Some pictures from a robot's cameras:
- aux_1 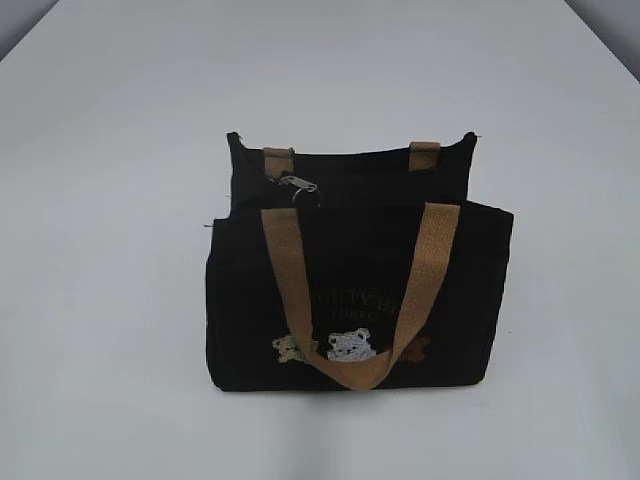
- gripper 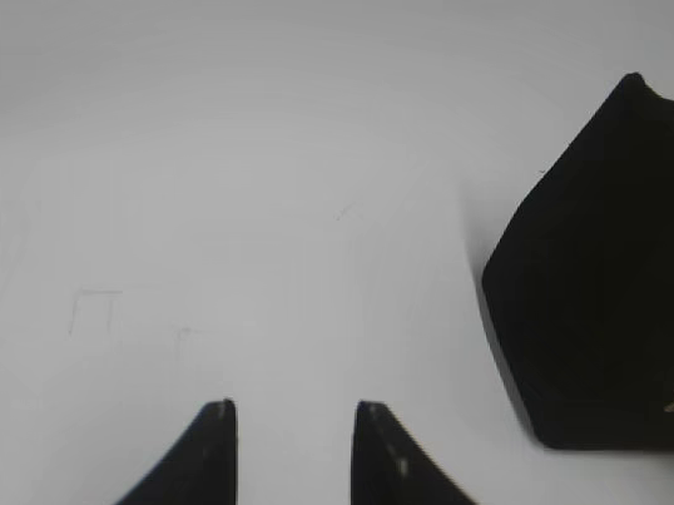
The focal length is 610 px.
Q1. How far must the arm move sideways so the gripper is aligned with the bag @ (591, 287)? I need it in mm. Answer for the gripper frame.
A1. Right: 147 mm.

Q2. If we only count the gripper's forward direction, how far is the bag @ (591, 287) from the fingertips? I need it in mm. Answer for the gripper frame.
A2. 185 mm.

